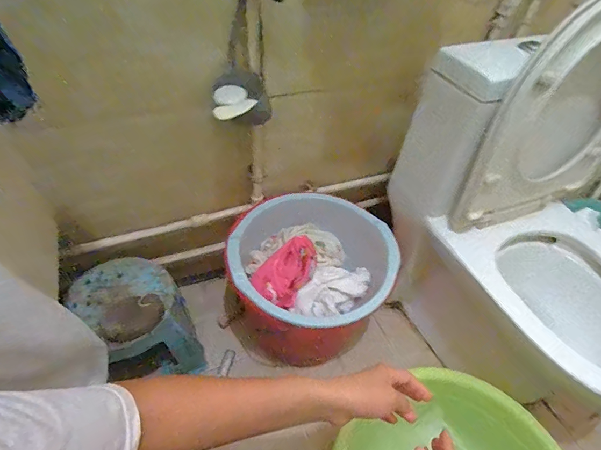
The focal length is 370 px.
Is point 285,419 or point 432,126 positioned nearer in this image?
point 285,419

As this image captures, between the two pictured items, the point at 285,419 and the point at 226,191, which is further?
the point at 226,191

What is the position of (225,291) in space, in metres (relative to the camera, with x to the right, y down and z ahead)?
(-0.236, 0.211, 1.168)

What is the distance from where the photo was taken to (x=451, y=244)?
779 mm

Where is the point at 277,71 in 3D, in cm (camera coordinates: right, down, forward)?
(-4.7, -31.4, 75.6)

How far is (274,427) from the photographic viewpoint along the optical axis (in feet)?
1.329

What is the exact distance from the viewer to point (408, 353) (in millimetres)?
1018

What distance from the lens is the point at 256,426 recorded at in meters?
0.400

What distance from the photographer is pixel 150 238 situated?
0.887 meters

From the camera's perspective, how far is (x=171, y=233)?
89.6cm

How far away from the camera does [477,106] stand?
65.3 centimetres

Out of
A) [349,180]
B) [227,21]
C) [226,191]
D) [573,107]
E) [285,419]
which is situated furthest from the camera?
[349,180]

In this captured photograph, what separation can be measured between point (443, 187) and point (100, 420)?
745 millimetres

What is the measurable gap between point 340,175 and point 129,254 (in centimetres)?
58.8

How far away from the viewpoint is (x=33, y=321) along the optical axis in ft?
1.065

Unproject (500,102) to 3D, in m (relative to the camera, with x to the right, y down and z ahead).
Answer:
(0.334, -0.205, 0.619)

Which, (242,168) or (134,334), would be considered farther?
(242,168)

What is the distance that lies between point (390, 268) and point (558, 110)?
0.450 m

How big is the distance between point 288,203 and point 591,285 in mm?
700

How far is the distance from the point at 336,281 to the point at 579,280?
1.770ft

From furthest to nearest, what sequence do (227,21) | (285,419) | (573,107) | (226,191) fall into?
(226,191)
(573,107)
(227,21)
(285,419)

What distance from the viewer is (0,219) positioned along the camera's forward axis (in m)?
0.664

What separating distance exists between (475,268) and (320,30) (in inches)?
22.99
